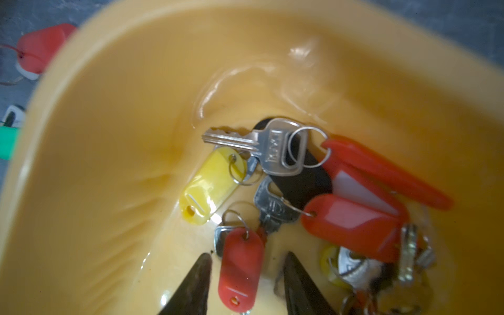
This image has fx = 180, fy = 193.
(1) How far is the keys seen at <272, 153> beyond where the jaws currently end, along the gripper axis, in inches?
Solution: 0.6 inches
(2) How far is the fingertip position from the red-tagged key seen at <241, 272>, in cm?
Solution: 0.7 centimetres
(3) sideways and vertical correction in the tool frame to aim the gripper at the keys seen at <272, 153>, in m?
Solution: right by 0.012 metres, up by 0.051 metres
